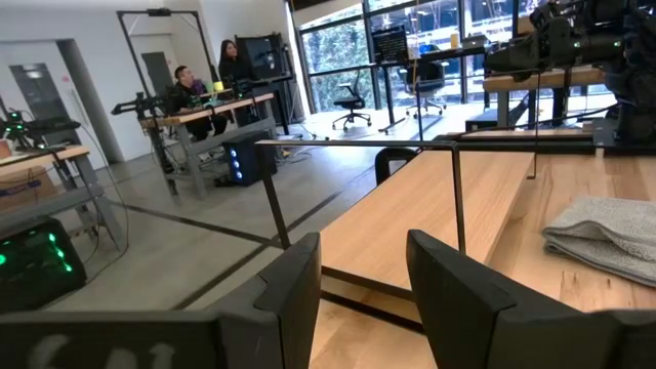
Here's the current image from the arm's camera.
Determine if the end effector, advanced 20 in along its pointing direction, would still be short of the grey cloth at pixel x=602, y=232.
No.
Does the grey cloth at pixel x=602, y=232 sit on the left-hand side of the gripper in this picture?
No.
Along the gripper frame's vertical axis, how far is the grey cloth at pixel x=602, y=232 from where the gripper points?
Down by 4.2 in.
